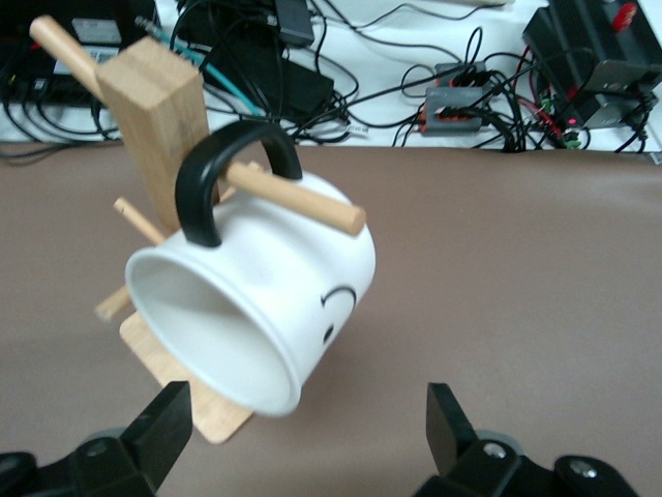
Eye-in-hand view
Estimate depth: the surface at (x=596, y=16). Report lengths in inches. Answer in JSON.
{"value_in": 25.1}
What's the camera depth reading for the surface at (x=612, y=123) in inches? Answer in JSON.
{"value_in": 27.1}
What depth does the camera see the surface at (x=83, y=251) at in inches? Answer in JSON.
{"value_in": 17.8}
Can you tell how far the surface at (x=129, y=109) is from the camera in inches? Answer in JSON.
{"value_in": 5.4}
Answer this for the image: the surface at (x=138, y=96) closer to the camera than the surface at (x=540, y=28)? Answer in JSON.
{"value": true}
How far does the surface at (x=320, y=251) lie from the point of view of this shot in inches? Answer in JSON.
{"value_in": 6.7}
